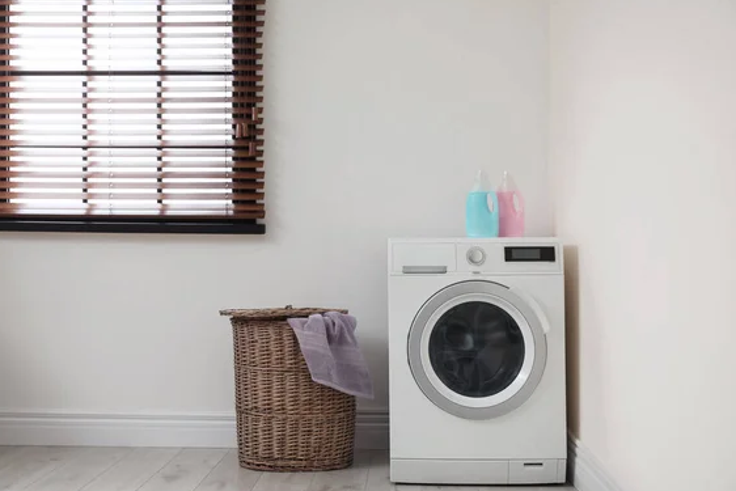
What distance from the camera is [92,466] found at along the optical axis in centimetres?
285

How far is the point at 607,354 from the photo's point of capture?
2.36 metres

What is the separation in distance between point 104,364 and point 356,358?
1022 mm

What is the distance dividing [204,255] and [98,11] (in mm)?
1012

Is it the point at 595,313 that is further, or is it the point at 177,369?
the point at 177,369

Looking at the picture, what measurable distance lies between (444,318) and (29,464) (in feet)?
4.88

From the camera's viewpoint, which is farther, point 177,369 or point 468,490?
point 177,369

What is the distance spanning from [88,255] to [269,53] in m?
1.03

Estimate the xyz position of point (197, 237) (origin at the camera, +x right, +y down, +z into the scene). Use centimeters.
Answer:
(-64, -3, 321)

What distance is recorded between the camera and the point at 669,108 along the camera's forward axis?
183 cm

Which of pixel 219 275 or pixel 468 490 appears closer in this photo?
pixel 468 490

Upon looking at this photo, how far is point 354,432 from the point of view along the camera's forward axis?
2958mm

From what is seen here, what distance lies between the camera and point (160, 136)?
10.6 ft

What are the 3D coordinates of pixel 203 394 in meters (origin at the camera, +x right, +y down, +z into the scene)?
(-0.62, 0.56, 3.21)

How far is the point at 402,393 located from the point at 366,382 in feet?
0.69

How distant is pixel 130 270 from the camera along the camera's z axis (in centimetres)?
323

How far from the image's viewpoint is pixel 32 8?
3.26m

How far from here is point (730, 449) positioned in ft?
4.98

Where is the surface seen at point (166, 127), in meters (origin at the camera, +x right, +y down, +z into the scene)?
(-0.76, -0.45, 3.24)

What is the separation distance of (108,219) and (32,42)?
0.74 meters

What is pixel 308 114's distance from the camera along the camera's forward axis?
3.23 metres
